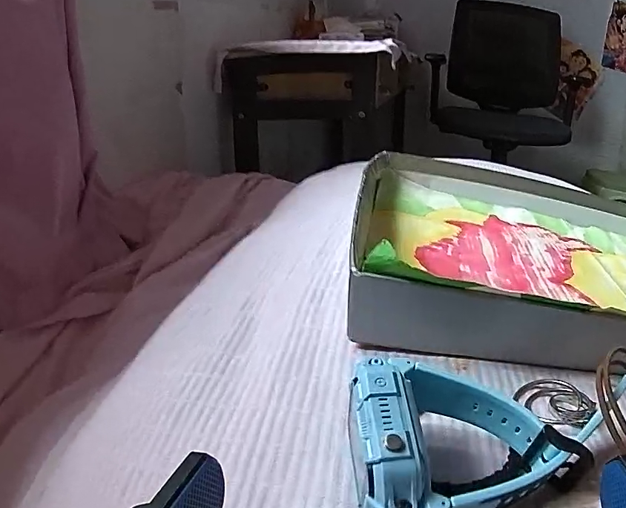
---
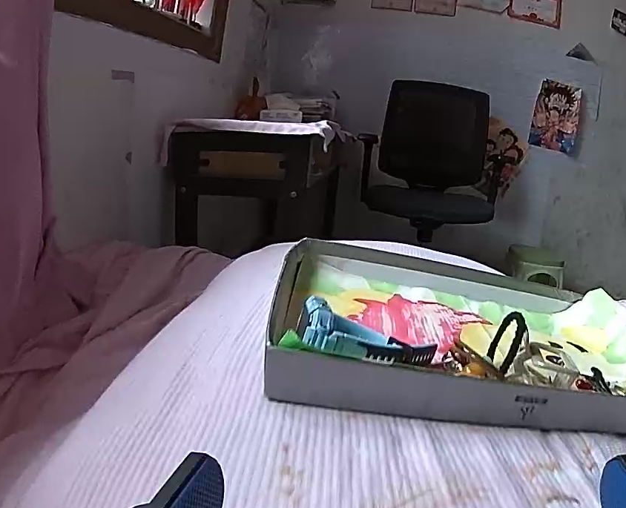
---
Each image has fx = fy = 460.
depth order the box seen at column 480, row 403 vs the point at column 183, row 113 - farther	The point at column 183, row 113
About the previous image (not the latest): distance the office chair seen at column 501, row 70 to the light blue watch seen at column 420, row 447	189.2 cm
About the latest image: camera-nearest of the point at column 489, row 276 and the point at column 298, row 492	The point at column 298, row 492
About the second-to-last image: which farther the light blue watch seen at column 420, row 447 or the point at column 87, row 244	The point at column 87, row 244
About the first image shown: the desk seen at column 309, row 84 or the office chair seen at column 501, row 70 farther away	The office chair
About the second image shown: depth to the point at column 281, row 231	226.2 cm
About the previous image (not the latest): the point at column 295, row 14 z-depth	151.5 cm
